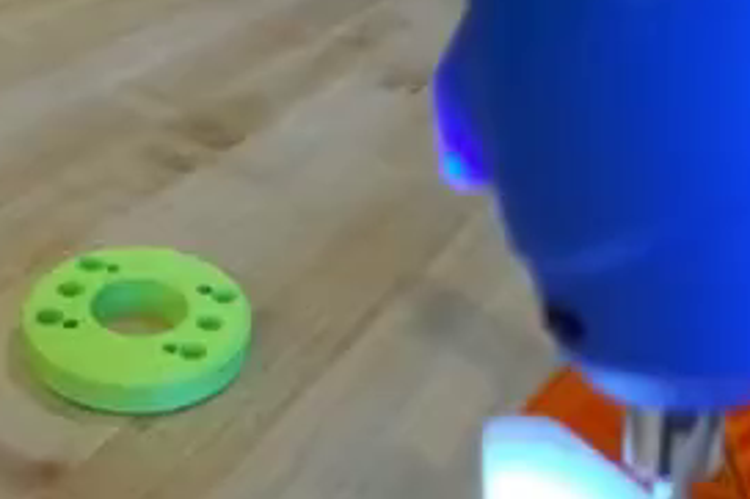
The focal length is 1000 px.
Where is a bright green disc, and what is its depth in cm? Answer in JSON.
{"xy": [136, 312], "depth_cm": 43.1}
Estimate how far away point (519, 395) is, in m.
0.442
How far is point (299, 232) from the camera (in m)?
0.513
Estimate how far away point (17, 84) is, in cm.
58.3
